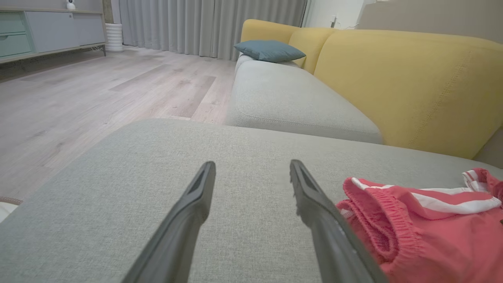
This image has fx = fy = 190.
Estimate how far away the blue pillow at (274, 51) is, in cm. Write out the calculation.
Physical span ≈ 53.4 cm
Opposite edges: (240, 51), (301, 51)
Span in the image = 301 − 240 = 61 px
Depth = focal length × physical span ÷ span in the image = 190 × 53.4 ÷ 61 = 166.3 cm
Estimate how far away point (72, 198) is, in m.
0.230
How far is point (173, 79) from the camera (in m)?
1.955
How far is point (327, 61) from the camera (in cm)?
131.3
